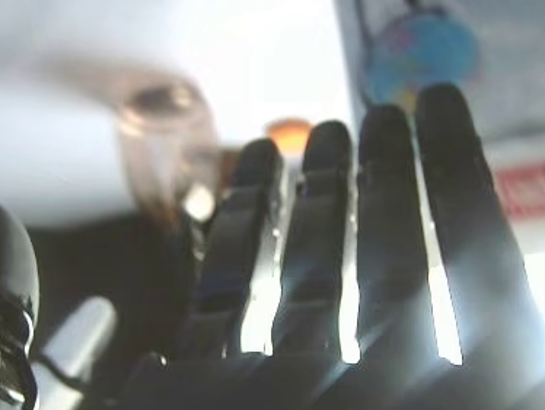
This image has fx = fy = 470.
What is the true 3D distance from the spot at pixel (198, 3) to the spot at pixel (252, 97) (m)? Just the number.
0.128
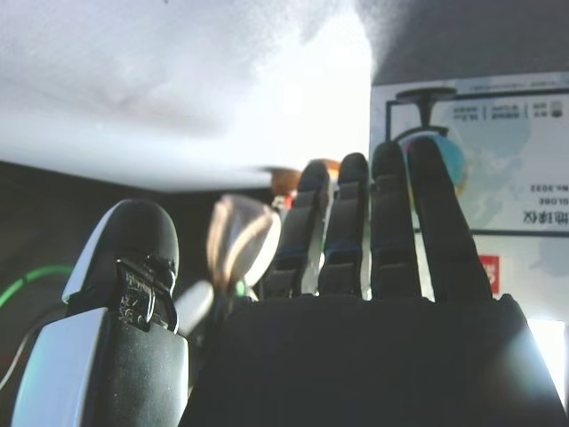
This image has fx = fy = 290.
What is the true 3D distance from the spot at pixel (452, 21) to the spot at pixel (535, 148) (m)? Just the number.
0.096
